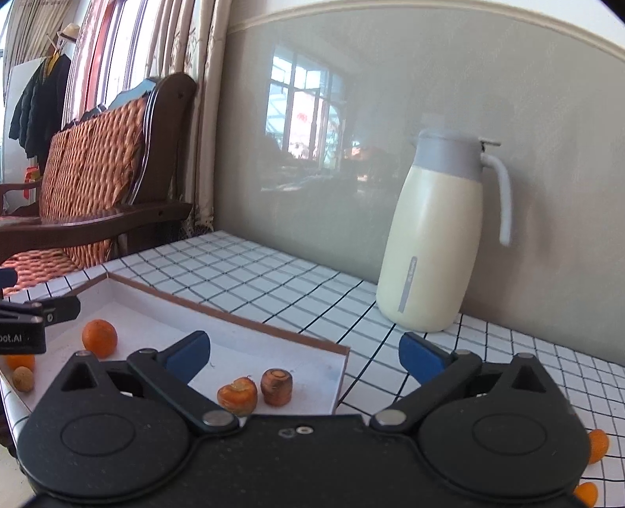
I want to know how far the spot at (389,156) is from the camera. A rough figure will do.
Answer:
20 inches or so.
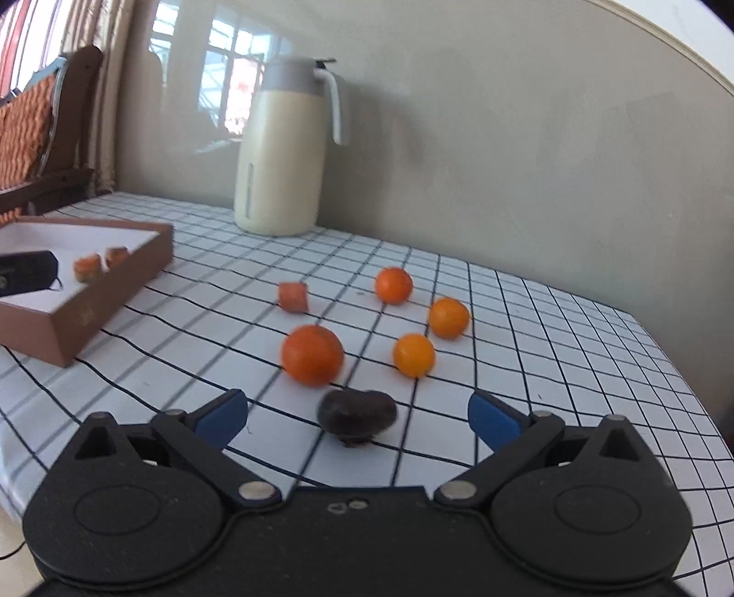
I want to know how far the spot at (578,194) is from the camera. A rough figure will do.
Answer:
18 inches or so.
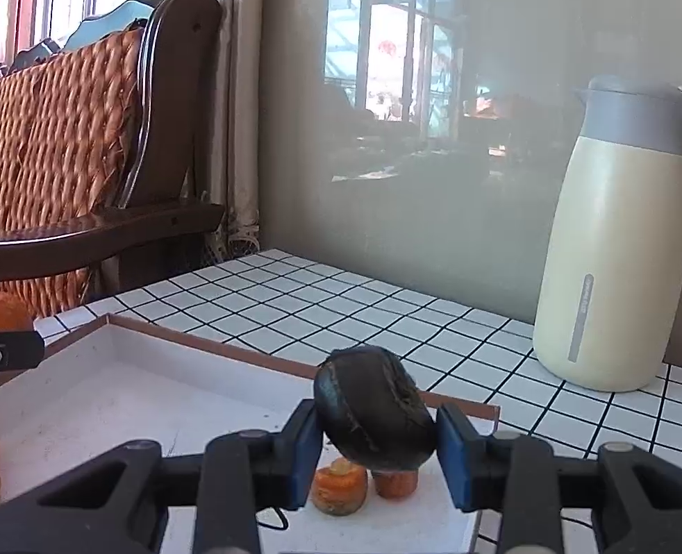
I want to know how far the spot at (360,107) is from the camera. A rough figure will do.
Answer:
27 inches or so.
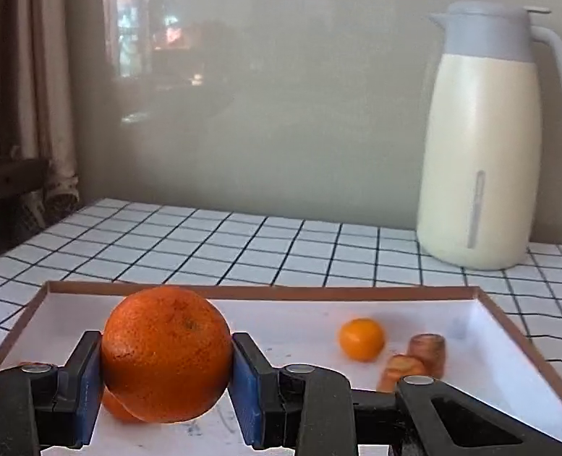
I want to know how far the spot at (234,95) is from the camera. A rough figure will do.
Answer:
28 inches or so.
